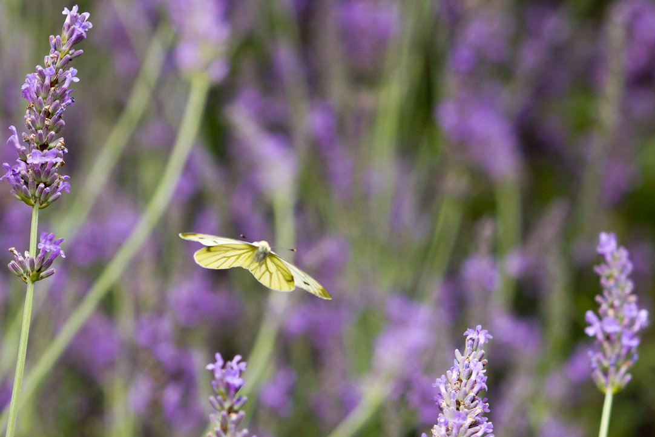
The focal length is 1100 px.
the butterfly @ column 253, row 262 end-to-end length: 0.04 m
